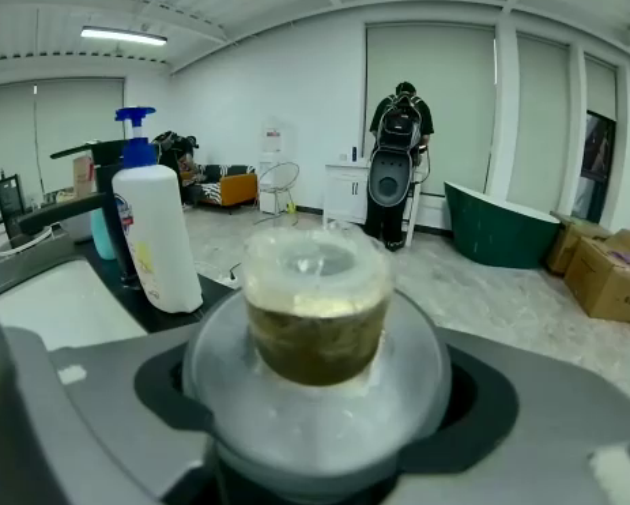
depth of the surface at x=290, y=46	79.4 in.
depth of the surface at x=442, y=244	81.6 in.
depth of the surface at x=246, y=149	117.8 in.
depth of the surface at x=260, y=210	117.1 in.
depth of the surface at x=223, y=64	98.4 in.
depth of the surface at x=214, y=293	9.3 in.
